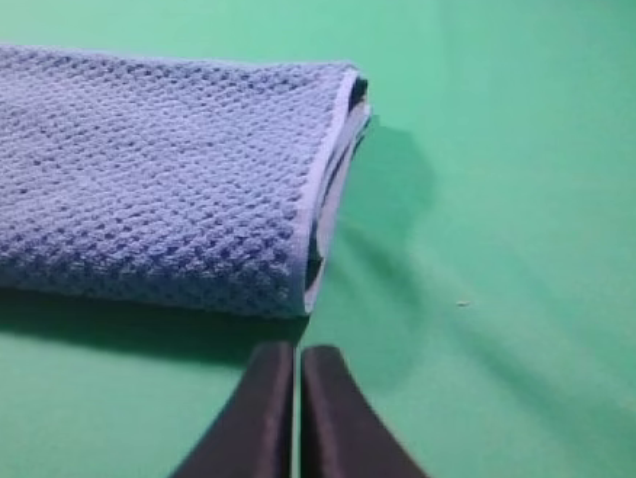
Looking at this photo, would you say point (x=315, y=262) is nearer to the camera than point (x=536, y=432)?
no
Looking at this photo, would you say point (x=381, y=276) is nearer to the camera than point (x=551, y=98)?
yes
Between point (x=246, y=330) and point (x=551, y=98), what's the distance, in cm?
26.1cm
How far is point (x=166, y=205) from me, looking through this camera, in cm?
36.6cm
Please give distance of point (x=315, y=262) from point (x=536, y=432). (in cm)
11.1cm
